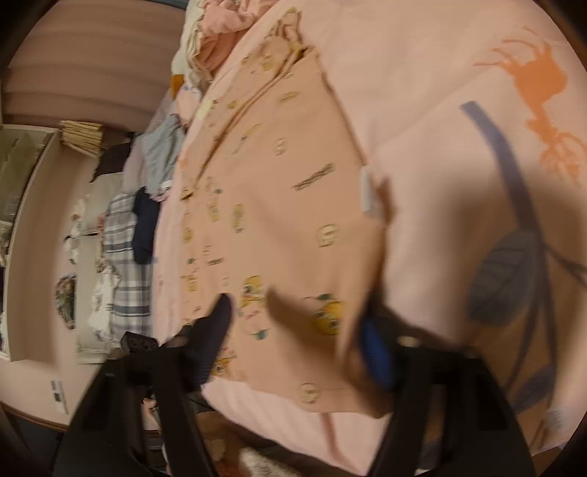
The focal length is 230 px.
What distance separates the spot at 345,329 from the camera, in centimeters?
9.8cm
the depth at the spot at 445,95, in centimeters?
7.4cm
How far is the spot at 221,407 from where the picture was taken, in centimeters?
21.2cm
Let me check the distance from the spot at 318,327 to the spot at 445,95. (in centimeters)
14.0cm
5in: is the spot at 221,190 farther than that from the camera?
Yes
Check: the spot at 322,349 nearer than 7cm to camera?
No
